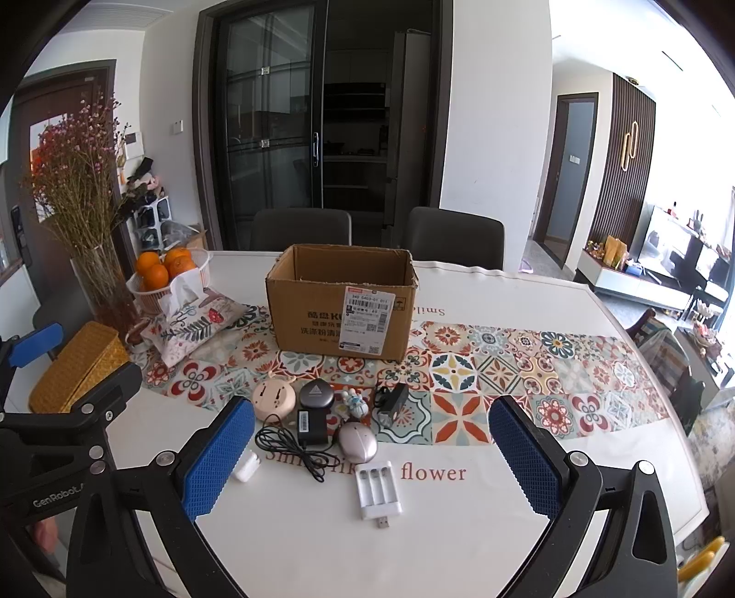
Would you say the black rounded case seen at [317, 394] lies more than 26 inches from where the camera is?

nope

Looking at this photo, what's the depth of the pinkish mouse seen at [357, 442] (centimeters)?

The camera sees the pinkish mouse seen at [357, 442] at a depth of 34.8 centimeters.

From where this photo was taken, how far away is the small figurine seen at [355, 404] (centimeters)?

The distance between the lens and the small figurine seen at [355, 404] is 40.2 centimeters.

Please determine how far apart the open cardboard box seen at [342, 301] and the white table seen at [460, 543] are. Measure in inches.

The distance separating the open cardboard box seen at [342, 301] and the white table seen at [460, 543] is roughly 15.2 inches.

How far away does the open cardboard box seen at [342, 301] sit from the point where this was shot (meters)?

The z-distance from the camera to the open cardboard box seen at [342, 301] is 0.440 meters.

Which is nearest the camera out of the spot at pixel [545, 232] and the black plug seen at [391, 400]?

Depth-wise, of the spot at pixel [545, 232] and the black plug seen at [391, 400], the nearer is the black plug seen at [391, 400].

